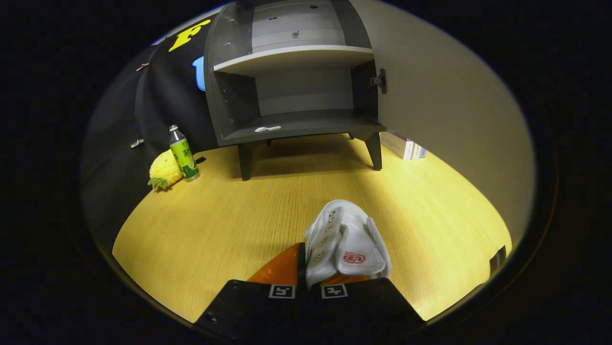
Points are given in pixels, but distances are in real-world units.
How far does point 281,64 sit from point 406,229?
0.49 metres

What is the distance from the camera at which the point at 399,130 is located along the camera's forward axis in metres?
0.21

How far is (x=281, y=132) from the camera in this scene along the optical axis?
0.919 ft

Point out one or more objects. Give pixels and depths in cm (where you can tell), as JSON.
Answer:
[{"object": "yellow pineapple toy", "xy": [164, 170]}, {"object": "grey shoe cabinet", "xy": [294, 91], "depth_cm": 44.9}, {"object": "green-labelled bottle", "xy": [184, 154], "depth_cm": 35.4}, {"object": "bare bottom shelf", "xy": [306, 125], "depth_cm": 29.5}, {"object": "white shoe", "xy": [345, 241]}]

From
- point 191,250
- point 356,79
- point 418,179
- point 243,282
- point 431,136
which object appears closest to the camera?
point 243,282

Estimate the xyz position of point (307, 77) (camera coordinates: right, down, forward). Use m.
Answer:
(-0.008, -0.380, 0.415)

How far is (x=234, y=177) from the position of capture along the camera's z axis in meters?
0.39

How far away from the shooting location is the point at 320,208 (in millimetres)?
263

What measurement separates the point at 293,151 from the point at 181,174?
1.333 ft

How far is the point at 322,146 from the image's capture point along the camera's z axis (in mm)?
525

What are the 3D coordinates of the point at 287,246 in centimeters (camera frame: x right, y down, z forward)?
(-3.2, 10.8, 20.1)

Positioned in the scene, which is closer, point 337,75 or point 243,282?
point 243,282

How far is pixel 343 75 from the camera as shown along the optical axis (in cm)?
41.0

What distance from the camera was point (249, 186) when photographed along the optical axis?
34.7 cm

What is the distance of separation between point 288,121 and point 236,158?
0.913 ft

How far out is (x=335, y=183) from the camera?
0.33 m

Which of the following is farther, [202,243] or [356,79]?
[356,79]

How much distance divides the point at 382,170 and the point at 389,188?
0.08 m
